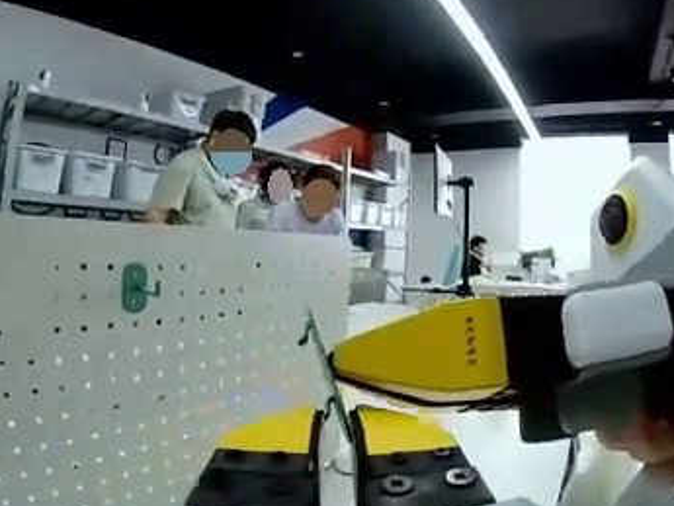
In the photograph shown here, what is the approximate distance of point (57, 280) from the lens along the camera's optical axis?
0.271 m

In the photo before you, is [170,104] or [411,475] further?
[170,104]

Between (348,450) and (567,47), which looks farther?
(567,47)

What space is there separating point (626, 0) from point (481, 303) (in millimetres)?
3573

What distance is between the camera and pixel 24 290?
24.7cm

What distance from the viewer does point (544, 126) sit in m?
5.128

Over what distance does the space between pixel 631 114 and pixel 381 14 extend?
12.782 feet

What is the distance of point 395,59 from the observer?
3767 mm

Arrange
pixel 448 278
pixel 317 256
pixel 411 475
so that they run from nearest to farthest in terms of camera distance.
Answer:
pixel 411 475, pixel 317 256, pixel 448 278

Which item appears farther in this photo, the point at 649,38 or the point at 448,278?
the point at 649,38

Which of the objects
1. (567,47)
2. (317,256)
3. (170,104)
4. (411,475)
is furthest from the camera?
(567,47)

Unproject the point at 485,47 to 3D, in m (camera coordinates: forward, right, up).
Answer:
(2.766, 1.161, 1.558)

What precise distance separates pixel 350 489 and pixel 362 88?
4540 millimetres

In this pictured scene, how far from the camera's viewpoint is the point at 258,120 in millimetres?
3163

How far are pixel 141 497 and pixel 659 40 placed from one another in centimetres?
442.2

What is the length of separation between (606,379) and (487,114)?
18.504ft

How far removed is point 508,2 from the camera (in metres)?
2.588

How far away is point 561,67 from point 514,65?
54.3 centimetres

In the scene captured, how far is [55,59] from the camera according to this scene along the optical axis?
2.114 meters

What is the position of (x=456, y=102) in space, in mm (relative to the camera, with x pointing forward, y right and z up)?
(4899, 1539, 1900)

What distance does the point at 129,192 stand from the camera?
2265 millimetres

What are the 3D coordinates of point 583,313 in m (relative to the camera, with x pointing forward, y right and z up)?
(0.095, 0.065, -0.017)

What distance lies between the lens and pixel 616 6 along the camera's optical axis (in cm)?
228.0
